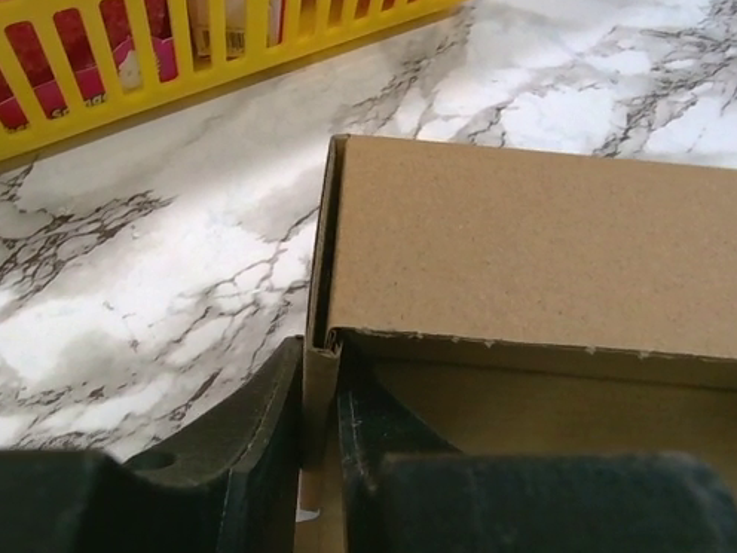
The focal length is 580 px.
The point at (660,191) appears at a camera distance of 0.119 m.
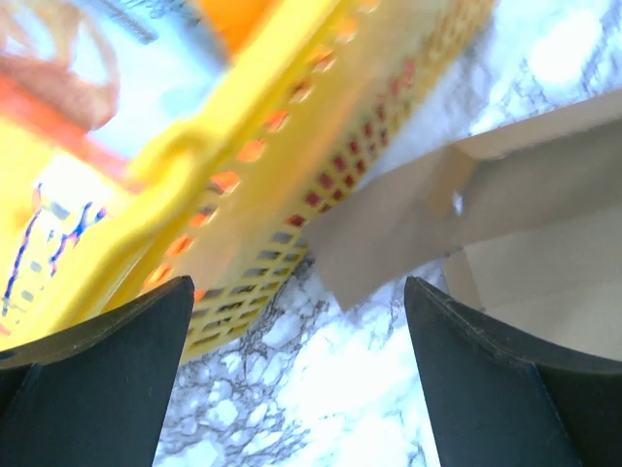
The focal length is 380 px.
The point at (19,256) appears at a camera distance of 0.167 m.
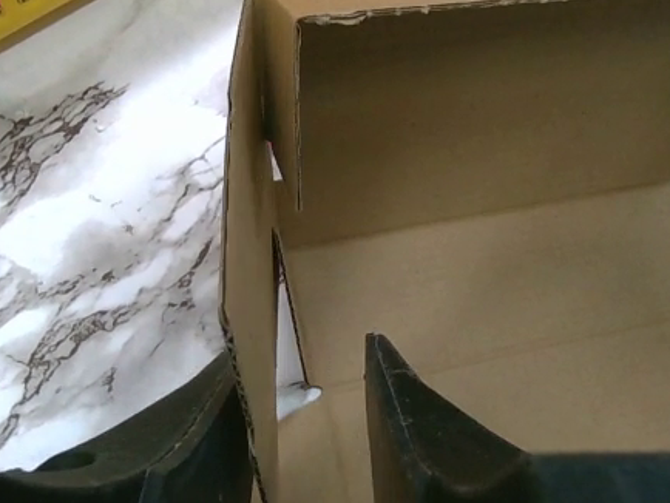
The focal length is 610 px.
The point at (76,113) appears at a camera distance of 0.232 m.
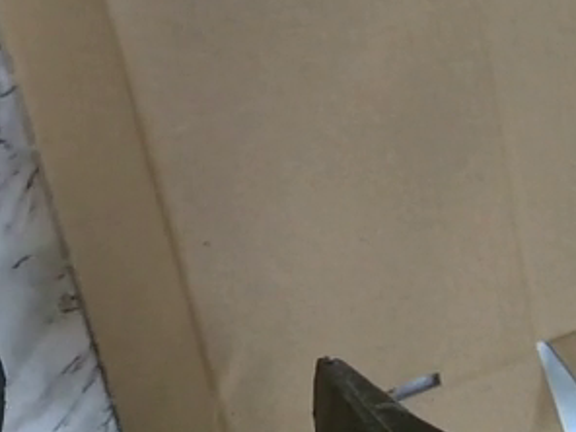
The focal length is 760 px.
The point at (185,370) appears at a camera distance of 0.189 m.
